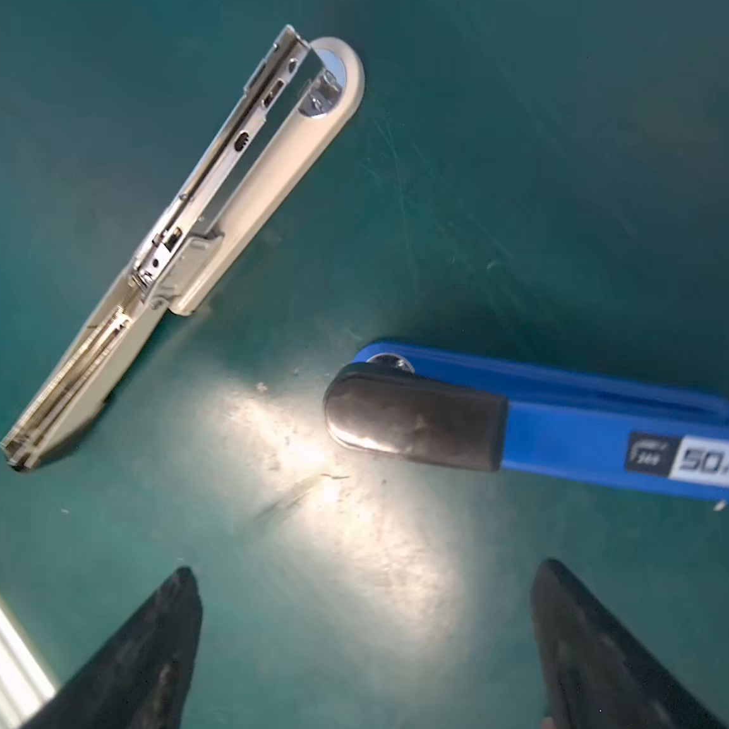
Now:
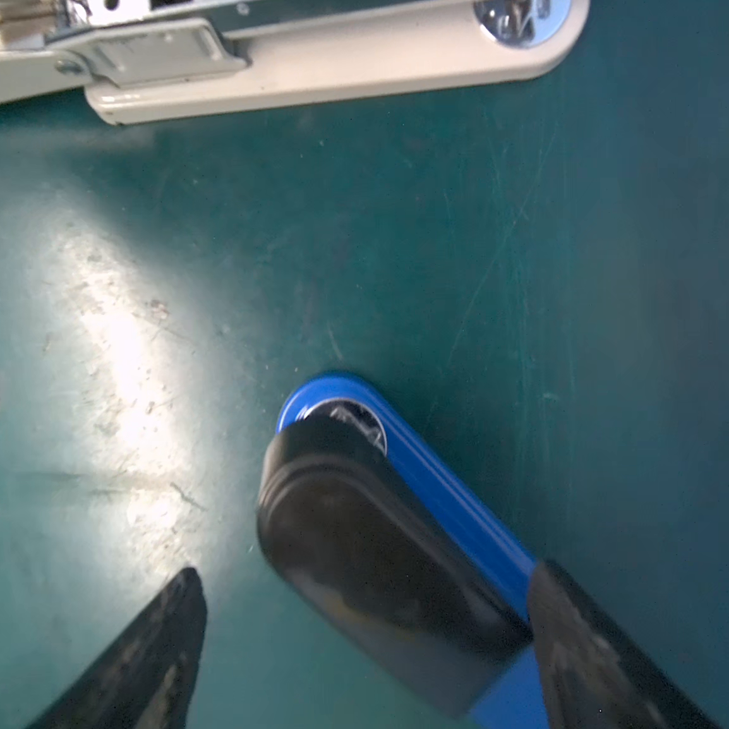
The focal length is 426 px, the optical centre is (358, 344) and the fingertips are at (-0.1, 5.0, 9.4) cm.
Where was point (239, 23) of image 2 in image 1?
[206, 224]
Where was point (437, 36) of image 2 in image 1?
[294, 141]
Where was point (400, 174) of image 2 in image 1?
[325, 219]
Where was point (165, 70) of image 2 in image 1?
[193, 271]
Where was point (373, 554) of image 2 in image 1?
[381, 406]
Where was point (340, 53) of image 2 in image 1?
[257, 192]
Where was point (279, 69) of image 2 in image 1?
[237, 225]
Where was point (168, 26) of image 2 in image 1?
[180, 253]
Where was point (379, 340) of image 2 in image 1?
[375, 312]
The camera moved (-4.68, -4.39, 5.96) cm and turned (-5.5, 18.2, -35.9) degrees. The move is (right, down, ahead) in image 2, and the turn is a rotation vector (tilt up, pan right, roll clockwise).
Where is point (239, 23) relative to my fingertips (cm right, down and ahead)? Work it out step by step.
Same point in image 1: (206, 224)
Lens distortion: small, but non-square pixels can throw off triangulation
Depth ≈ 11.3 cm
Right of the camera ≈ -3.2 cm
Down from the camera ≈ -8.0 cm
From the fingertips = (right, down, depth) - fingertips = (-3.2, -8.0, 11.3) - (-0.1, 5.0, 9.4) = (-3.1, -13.0, 1.9) cm
If I closed now, would that point be between the fingertips? no
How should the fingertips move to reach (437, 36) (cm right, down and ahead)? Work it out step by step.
Same point in image 1: (294, 141)
Lens distortion: small, but non-square pixels can throw off triangulation
Depth ≈ 12.4 cm
Right of the camera ≈ 2.3 cm
Down from the camera ≈ -8.4 cm
From the fingertips = (right, down, depth) - fingertips = (2.3, -8.4, 12.4) - (-0.1, 5.0, 9.4) = (2.4, -13.4, 3.0) cm
If I closed now, would that point be between the fingertips? no
